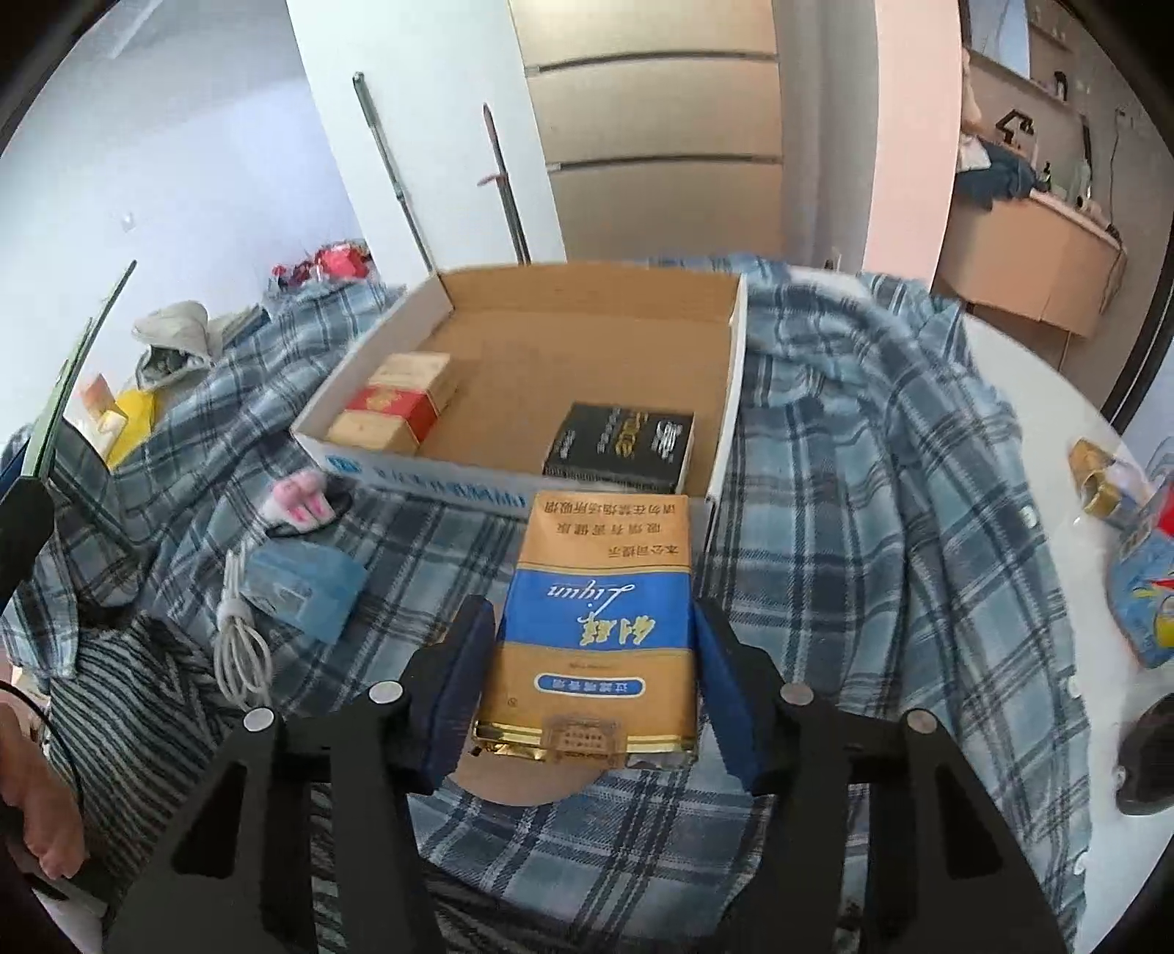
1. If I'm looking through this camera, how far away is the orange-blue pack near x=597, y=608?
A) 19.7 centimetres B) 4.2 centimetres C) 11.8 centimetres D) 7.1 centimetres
C)
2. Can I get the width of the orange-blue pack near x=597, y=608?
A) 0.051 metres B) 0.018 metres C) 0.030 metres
A)
